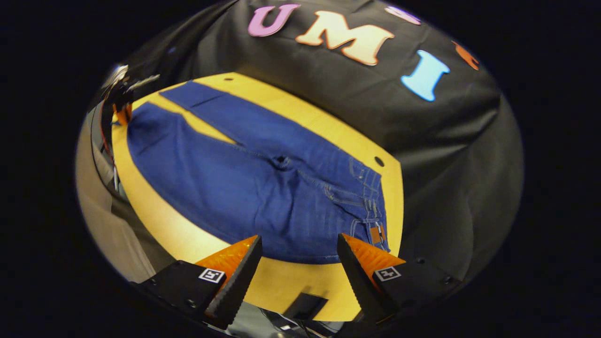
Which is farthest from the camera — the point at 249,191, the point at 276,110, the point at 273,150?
the point at 276,110

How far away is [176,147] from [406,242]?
96.4 cm

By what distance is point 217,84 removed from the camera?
1.574 ft

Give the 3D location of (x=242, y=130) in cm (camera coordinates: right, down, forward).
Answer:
(-14.7, -12.2, 35.1)

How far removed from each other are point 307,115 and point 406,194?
2.540 feet

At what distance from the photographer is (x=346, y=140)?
533 millimetres

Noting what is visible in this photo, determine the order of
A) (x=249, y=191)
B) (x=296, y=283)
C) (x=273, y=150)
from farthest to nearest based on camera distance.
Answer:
1. (x=273, y=150)
2. (x=249, y=191)
3. (x=296, y=283)

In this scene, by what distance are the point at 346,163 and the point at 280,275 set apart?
1.137 feet

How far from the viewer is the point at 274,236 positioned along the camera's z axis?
0.226 m

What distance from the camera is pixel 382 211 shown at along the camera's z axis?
33.9cm

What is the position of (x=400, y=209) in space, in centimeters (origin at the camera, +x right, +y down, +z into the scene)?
(31.4, 13.1, 39.5)

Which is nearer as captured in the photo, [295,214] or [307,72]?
[295,214]

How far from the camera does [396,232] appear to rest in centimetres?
32.5

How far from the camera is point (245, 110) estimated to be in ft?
1.325

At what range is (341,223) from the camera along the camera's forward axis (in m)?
0.280

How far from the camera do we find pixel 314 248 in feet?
0.766

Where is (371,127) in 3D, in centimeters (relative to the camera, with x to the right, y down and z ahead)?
(32.3, -23.5, 61.5)

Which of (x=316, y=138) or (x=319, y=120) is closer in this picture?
(x=316, y=138)

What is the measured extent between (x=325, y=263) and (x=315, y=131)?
42.6cm

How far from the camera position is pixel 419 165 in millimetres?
628

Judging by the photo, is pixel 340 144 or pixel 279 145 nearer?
pixel 279 145

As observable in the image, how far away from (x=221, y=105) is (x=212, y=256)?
1.532 ft

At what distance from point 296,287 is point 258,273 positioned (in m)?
0.069
